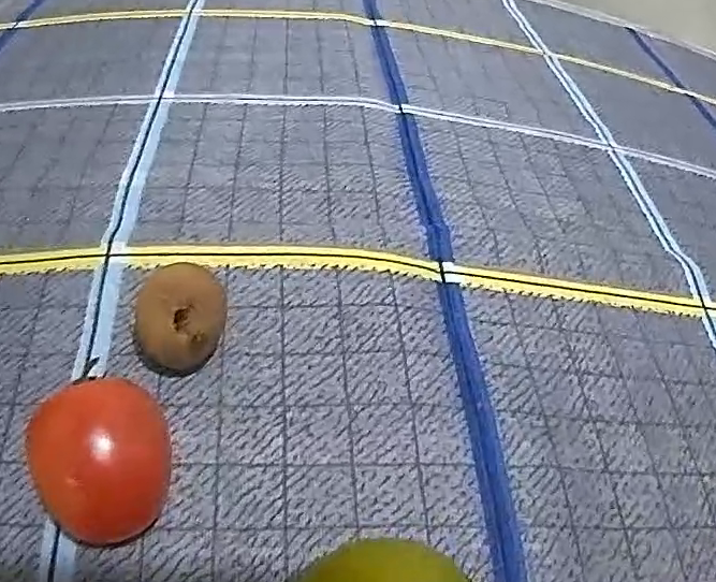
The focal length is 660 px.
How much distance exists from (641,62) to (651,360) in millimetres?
302

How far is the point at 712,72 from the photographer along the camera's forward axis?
17.70 inches

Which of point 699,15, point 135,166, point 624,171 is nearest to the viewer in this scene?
point 135,166

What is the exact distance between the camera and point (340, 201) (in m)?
0.228

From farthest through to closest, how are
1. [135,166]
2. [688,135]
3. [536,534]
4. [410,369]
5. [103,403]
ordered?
1. [688,135]
2. [135,166]
3. [410,369]
4. [536,534]
5. [103,403]

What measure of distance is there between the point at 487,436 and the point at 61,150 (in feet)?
0.618

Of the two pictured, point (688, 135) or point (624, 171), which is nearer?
point (624, 171)

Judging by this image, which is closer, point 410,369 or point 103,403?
point 103,403

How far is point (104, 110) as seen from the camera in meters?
0.260

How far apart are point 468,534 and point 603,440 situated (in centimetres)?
5.3

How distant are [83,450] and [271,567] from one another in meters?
0.048

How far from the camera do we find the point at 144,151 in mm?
238

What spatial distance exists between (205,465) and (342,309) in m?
0.063

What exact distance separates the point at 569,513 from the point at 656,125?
263 millimetres

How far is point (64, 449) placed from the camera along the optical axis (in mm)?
117

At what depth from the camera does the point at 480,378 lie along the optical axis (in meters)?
0.180

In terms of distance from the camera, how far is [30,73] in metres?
0.284

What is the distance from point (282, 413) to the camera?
16.2 cm

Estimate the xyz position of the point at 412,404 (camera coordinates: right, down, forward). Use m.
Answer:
(0.014, 0.029, 0.170)

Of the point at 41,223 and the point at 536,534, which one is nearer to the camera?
the point at 536,534

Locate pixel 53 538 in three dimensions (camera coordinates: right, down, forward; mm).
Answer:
(-69, 53, 128)

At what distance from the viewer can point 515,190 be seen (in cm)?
25.3

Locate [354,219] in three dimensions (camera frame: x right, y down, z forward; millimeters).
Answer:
(-1, -24, 222)
